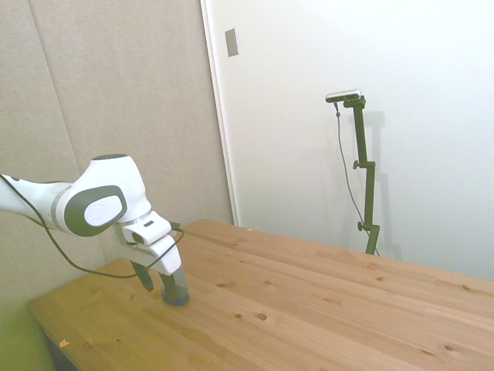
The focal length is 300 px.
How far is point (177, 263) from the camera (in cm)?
62.9
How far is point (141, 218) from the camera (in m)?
0.623
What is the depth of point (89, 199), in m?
0.523
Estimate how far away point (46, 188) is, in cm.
57.9
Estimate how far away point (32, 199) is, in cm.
56.1
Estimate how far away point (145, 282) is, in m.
0.735
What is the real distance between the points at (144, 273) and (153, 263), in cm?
11.9
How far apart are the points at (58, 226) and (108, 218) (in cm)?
9.1
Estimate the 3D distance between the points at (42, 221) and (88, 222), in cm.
12.1
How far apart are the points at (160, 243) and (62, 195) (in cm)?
19.6
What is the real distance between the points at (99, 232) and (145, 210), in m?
0.105
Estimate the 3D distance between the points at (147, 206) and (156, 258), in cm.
10.9
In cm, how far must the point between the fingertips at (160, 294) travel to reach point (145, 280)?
5.1
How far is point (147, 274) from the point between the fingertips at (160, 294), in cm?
5.8
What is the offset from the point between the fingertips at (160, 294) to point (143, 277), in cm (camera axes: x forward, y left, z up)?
0.6, 4.4, 3.9
